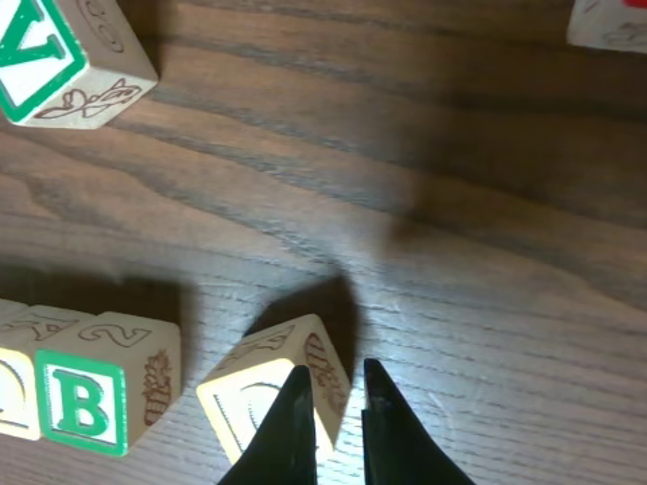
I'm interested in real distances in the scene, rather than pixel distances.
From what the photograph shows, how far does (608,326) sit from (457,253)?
0.146ft

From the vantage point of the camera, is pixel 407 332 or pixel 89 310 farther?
pixel 89 310

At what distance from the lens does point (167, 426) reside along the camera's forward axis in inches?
6.25

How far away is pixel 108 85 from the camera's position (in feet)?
0.383

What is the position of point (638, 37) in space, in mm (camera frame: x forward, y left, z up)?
(91, -66, 43)

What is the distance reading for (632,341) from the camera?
0.117 metres

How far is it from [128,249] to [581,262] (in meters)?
0.138

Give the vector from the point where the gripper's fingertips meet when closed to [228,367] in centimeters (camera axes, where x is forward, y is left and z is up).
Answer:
(2.5, 2.6, 0.0)

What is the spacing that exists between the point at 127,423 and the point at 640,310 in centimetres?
14.4

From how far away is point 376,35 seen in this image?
0.379ft

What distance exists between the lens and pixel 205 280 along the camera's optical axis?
0.467 feet

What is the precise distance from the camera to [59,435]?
13.0 cm

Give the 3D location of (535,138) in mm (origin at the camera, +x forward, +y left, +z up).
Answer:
(112, -55, 27)

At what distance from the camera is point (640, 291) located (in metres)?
0.114

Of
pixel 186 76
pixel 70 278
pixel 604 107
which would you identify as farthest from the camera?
pixel 70 278

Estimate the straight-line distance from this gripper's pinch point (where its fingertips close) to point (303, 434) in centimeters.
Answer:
2.3

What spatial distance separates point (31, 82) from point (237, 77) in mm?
52

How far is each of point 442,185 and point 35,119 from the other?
0.109 metres

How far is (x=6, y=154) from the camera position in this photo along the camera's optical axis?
0.490 feet

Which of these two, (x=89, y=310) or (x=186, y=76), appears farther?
(x=89, y=310)

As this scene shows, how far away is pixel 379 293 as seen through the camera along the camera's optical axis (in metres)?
0.130

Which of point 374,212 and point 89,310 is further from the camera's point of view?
point 89,310

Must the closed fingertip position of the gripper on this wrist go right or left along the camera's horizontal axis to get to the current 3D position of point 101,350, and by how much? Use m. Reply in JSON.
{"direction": "left", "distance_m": 0.064}

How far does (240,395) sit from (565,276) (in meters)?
0.092

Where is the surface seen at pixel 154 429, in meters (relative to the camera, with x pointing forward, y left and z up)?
(0.161, 0.062, -0.069)

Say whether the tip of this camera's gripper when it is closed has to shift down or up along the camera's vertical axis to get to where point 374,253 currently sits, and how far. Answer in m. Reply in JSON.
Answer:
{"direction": "up", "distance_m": 0.031}

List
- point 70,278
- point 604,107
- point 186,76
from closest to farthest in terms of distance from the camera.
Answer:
1. point 604,107
2. point 186,76
3. point 70,278
